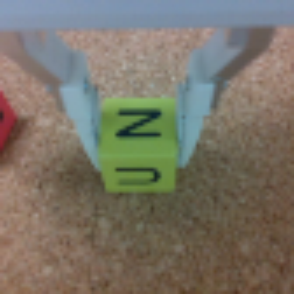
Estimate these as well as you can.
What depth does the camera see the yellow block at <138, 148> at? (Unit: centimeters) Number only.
16.7
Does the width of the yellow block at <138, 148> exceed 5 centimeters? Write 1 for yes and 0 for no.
0
